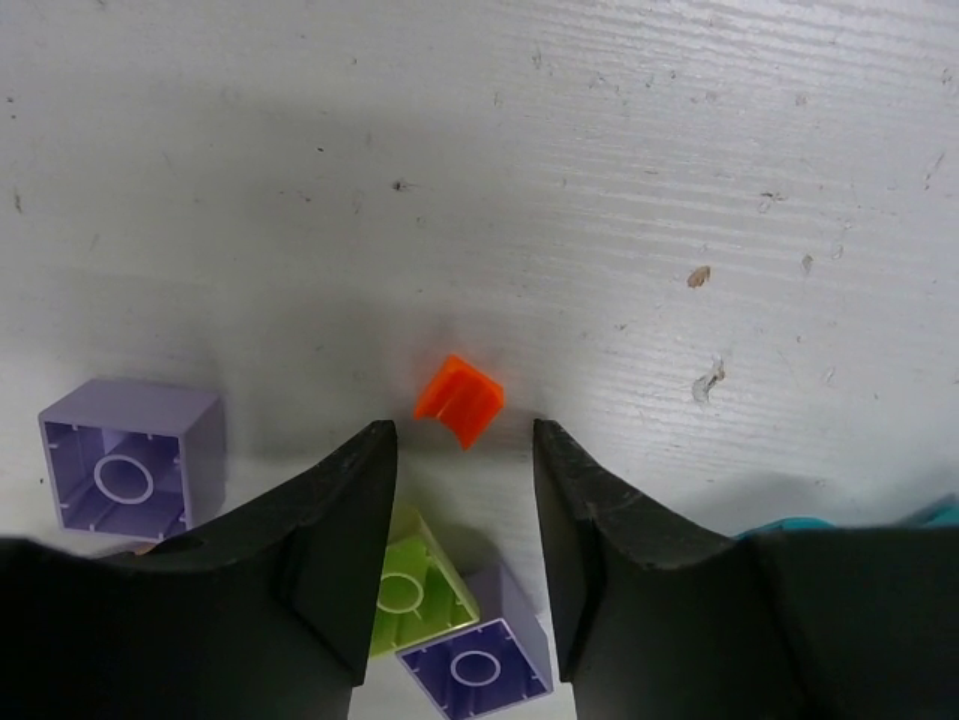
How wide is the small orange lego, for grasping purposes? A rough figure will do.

~2 centimetres

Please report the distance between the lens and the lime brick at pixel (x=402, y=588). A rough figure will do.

~15 centimetres

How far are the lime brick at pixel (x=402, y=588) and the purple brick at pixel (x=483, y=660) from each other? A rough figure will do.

~3 centimetres

